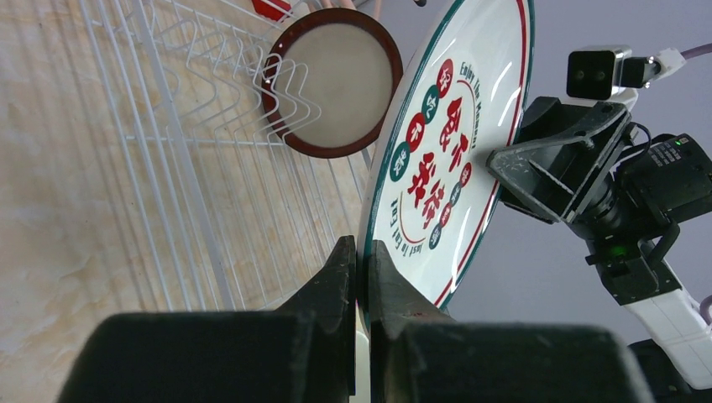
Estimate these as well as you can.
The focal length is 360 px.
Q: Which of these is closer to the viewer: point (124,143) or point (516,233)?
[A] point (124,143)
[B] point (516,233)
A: [A] point (124,143)
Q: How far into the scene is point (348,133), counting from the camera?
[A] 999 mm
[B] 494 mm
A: [B] 494 mm
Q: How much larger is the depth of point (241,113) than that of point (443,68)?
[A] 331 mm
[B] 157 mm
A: [A] 331 mm
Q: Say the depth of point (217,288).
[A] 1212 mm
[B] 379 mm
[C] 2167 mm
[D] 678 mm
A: [B] 379 mm
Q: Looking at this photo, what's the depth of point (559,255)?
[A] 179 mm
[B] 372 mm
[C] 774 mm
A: [C] 774 mm
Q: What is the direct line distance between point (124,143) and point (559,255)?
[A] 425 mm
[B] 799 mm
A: [B] 799 mm
